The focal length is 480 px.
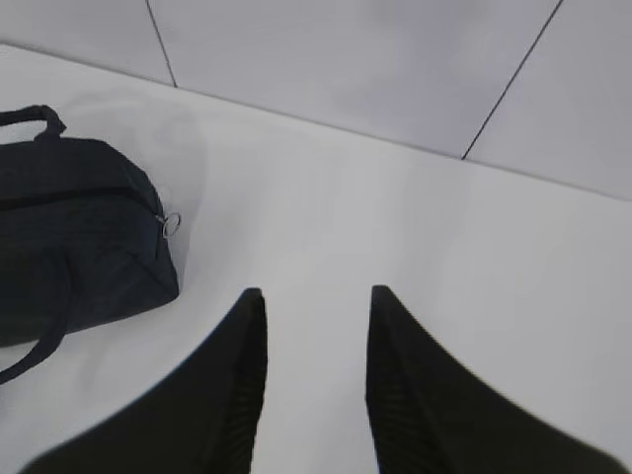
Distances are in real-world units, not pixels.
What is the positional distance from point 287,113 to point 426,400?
2.061 ft

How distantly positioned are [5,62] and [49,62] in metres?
0.066

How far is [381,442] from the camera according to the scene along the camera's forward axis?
0.347 feet

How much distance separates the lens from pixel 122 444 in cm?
6.2

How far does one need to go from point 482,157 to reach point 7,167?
1.718 feet

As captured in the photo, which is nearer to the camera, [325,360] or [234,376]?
[234,376]

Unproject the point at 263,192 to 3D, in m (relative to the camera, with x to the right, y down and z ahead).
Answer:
(-0.072, -0.035, 0.633)

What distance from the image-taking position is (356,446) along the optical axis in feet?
1.649

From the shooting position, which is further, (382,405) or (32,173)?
(32,173)

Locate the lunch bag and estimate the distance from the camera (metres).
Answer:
(74, 238), 0.400 metres

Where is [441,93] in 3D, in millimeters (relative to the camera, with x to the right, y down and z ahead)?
(139, -141, 545)

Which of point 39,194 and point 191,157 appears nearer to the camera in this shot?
point 39,194

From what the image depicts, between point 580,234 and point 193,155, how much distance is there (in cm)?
51.2

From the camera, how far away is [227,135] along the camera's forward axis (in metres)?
0.672

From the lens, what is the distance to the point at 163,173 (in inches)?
25.30

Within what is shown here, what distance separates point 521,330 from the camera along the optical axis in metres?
0.560

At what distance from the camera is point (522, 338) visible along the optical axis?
0.556 m

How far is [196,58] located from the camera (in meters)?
0.631
